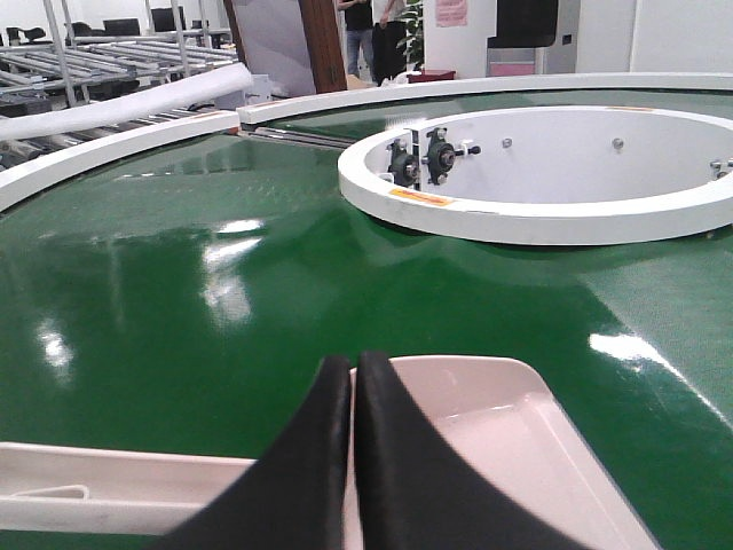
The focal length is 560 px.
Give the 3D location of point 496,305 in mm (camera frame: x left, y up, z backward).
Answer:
(-124, -47, -483)

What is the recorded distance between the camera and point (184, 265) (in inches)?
24.29

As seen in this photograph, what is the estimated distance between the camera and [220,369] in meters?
0.43

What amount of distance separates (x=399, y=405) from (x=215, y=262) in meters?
0.54

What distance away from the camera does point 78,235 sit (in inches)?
28.75

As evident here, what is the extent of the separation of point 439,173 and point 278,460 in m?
1.01

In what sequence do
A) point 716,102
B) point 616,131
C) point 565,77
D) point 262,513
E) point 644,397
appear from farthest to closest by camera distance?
point 565,77 → point 716,102 → point 616,131 → point 644,397 → point 262,513

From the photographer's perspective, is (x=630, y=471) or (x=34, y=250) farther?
(x=34, y=250)

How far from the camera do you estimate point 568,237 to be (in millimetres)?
565

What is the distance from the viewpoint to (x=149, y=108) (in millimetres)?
1699

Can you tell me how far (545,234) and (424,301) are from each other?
160 millimetres

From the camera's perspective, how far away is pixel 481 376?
34.7 centimetres

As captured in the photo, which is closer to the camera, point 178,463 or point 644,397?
point 178,463

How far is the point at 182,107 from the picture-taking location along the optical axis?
1.74 m

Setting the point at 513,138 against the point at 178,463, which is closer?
the point at 178,463

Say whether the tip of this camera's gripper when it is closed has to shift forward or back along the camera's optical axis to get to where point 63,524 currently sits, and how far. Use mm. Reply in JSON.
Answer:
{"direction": "forward", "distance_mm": 125}

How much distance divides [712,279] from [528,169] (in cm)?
65.2

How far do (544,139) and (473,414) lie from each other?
863mm

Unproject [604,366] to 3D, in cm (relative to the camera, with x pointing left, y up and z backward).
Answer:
(-17.4, -7.9, -39.1)

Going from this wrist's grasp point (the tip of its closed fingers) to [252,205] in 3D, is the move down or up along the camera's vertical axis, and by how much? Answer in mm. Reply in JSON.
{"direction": "up", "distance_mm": 93}

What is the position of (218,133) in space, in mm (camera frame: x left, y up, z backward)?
(314, 276, -1329)

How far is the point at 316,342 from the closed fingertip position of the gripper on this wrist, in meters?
0.34

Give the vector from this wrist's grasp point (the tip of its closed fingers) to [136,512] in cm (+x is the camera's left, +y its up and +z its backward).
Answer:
(9.3, -8.3, -12.5)

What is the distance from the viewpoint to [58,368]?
0.45 m

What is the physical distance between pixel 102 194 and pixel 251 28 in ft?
4.72

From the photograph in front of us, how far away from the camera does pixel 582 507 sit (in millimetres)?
283

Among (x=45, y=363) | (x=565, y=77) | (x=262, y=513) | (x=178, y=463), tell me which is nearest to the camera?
(x=262, y=513)
